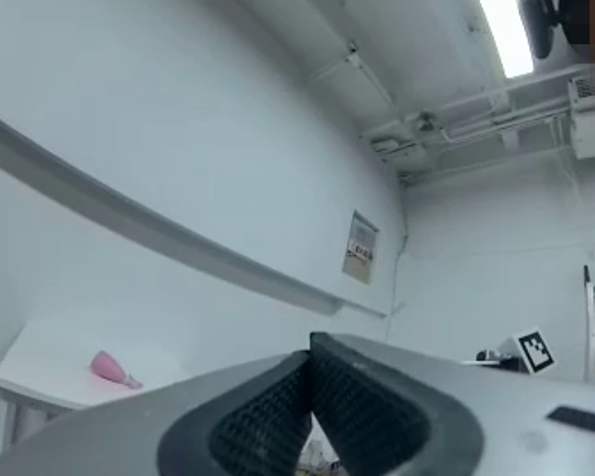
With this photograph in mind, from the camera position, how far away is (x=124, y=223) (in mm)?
1221

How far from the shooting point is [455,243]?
2.412 m

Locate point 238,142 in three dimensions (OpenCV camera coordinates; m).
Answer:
(-0.360, -0.569, 1.516)

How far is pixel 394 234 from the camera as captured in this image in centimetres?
277.5

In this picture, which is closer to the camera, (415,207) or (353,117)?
(353,117)

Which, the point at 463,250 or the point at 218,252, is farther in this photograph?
the point at 463,250

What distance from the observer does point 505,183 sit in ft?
7.289

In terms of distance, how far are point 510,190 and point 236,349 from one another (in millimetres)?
2764

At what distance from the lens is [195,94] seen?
131.9 centimetres

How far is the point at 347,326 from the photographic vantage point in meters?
2.270

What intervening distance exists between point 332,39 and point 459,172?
1.974 meters

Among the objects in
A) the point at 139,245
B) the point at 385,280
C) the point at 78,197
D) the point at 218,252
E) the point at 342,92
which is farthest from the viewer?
the point at 385,280

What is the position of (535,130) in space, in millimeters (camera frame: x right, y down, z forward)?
(2492, -1055, 2070)

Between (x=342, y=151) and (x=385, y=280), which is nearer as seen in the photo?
(x=342, y=151)

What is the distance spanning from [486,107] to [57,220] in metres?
3.216

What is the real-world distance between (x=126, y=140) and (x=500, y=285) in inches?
112.05

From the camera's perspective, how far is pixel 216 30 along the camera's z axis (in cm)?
139.9

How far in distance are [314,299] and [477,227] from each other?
1.716 m

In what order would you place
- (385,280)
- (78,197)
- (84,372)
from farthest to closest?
1. (385,280)
2. (78,197)
3. (84,372)

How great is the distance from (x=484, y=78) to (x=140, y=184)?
8.262 feet

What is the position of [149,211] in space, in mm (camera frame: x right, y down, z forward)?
(-705, -114, 1182)

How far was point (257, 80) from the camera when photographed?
64.06 inches

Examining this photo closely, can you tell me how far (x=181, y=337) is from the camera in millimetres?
1394
